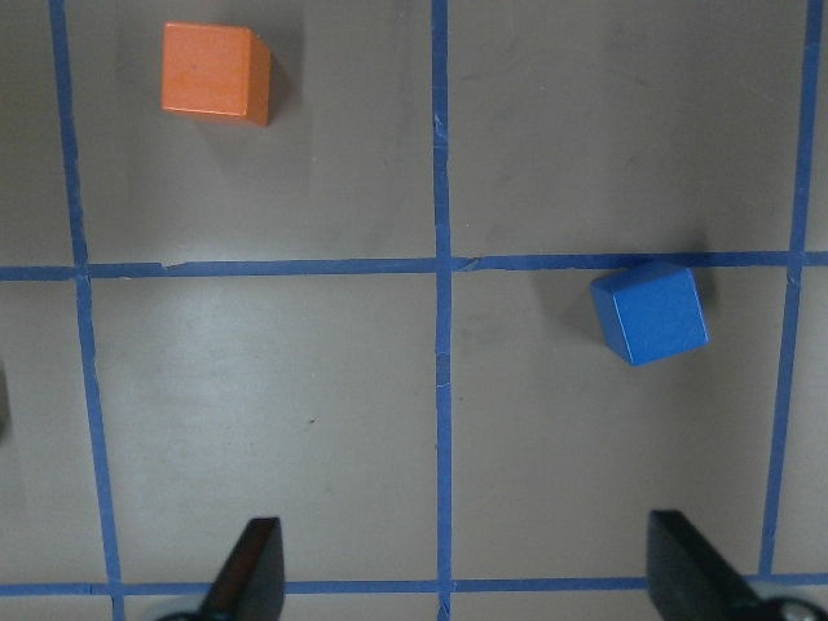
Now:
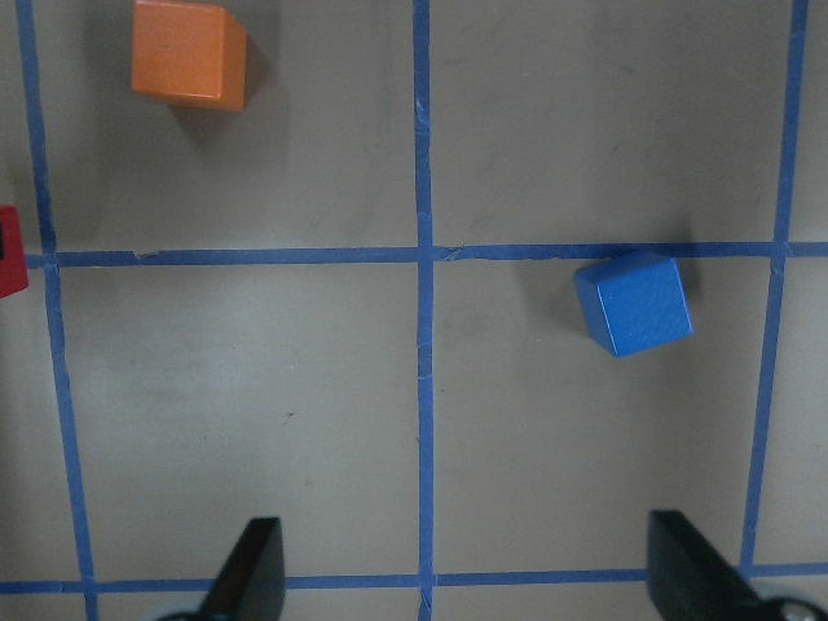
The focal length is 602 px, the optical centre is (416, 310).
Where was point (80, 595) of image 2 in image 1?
[107, 597]
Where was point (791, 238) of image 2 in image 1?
[807, 248]
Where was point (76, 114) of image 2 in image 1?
[108, 131]
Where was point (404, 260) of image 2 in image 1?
[423, 271]
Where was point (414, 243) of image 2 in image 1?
[433, 254]
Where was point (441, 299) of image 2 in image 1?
[459, 309]
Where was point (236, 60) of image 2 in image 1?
[260, 78]
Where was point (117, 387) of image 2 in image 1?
[144, 394]
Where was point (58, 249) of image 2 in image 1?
[90, 260]
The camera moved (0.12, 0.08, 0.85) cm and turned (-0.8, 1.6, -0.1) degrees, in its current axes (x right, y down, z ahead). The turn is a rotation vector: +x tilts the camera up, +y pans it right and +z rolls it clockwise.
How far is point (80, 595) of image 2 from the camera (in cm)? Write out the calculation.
Same point in image 1: (107, 597)
Lens distortion: small
With the camera's turn undone = (107, 597) rotated by (0.8, -1.6, 0.1) degrees = (87, 590)
Disparity in x = 87 − 80 = 7 px, too small to triangulate
Depth ≈ 43.5 cm
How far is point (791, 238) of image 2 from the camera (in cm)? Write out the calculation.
Same point in image 1: (807, 248)
Lens distortion: small
With the camera's turn undone = (807, 248) rotated by (0.8, -1.6, 0.1) degrees = (784, 241)
Disparity in x = 784 − 791 = -7 px, too small to triangulate
Depth ≈ 39.9 cm
